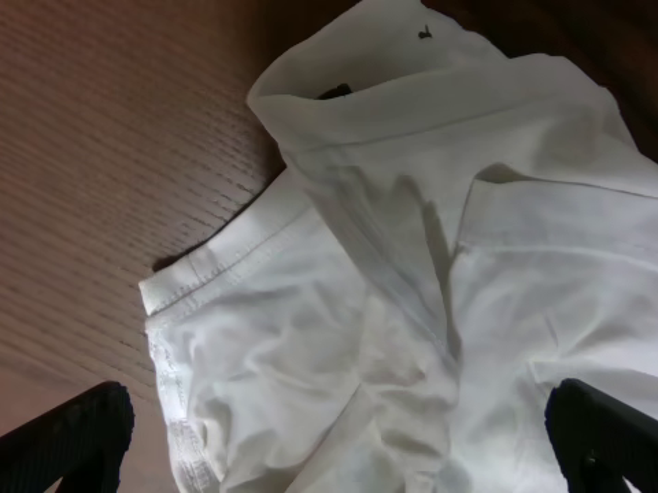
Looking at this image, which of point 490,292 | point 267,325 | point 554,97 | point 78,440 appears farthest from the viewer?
point 267,325

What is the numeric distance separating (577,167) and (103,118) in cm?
15.1

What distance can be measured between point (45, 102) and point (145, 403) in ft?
0.402

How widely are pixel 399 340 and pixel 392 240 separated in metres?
0.034

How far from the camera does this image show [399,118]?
129 mm

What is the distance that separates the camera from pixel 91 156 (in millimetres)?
154

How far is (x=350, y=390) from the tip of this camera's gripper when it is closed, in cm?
7.8

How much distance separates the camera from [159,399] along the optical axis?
0.182 meters

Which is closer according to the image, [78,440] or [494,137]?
[78,440]

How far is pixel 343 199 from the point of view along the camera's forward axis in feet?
0.445

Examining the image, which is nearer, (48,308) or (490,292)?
(490,292)

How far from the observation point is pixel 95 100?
0.148 metres

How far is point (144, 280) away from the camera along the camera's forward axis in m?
0.168

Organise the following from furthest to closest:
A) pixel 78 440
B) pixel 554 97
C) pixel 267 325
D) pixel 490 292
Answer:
pixel 267 325 > pixel 490 292 > pixel 554 97 > pixel 78 440

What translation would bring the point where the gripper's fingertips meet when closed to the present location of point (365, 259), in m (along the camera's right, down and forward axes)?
(0.010, -0.030, 0.044)

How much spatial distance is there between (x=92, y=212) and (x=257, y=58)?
8.1 centimetres

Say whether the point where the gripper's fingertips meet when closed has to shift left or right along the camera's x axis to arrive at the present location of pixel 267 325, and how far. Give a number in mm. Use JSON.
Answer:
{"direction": "left", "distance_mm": 24}

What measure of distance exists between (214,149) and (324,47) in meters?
0.050

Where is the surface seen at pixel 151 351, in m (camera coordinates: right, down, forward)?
(-0.068, 0.040, 0.171)

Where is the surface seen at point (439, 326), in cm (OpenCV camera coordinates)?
(3.6, 2.6, 14.4)

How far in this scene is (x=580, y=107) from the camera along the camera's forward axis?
12.5cm

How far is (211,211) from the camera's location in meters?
0.159

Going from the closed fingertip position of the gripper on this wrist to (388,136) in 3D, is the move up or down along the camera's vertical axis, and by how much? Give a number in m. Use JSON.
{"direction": "up", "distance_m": 0.066}

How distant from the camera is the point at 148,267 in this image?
0.549 feet

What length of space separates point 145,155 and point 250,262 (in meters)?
0.051

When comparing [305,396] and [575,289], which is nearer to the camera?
[575,289]

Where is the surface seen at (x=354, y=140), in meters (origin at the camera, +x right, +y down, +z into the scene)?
(0.008, -0.031, 0.131)
